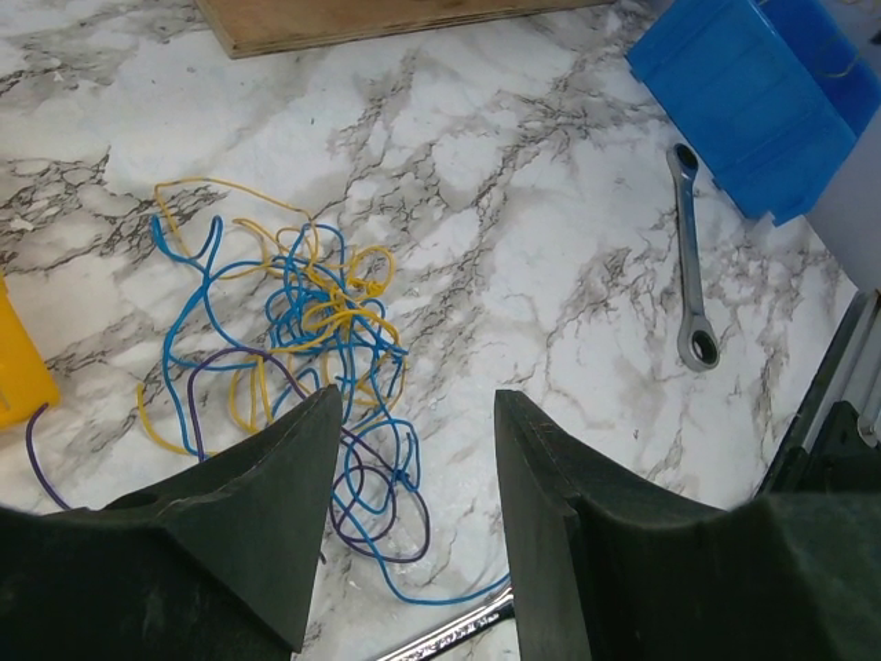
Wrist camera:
After exchanging the two side halves of this picture, would the left half contain the part of the yellow bin at (29, 386)? Format: JSON
Answer: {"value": "no"}
To get the yellow bin at (29, 386) out of the picture by the longest sideways route, do I slide it right or left? Format: JSON
Answer: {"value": "right"}
